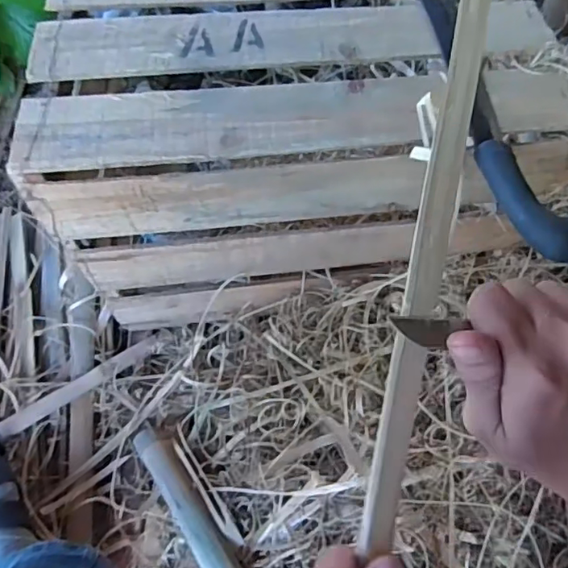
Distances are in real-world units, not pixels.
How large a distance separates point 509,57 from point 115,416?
0.684m

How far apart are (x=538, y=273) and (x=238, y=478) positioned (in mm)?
478

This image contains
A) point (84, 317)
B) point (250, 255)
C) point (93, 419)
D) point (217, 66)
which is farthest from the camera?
point (84, 317)

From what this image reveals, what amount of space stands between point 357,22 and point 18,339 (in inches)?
25.36

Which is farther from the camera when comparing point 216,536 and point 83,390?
point 83,390

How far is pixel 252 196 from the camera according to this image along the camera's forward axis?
0.577 meters

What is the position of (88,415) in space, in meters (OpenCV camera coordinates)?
(-0.271, 0.183, 0.781)

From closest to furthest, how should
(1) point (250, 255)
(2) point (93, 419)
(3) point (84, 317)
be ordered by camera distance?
(1) point (250, 255)
(2) point (93, 419)
(3) point (84, 317)

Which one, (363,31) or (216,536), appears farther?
(216,536)

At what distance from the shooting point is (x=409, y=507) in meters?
0.630

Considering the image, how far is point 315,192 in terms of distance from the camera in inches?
23.05

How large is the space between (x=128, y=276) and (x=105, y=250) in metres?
0.056

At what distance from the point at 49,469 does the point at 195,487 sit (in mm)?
211

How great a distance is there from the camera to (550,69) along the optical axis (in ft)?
1.860

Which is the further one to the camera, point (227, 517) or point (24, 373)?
point (24, 373)

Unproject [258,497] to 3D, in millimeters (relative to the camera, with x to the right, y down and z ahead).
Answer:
(-31, 275, 704)

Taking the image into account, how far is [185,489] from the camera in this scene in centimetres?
70.1

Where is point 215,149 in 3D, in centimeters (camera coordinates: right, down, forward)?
(-6.6, -13.3, 53.4)

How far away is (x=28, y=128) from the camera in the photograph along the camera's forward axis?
0.549 metres

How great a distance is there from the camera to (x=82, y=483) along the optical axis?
73.6cm

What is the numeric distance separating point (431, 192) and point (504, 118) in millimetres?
348

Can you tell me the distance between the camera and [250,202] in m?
0.585

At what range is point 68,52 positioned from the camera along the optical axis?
598 mm
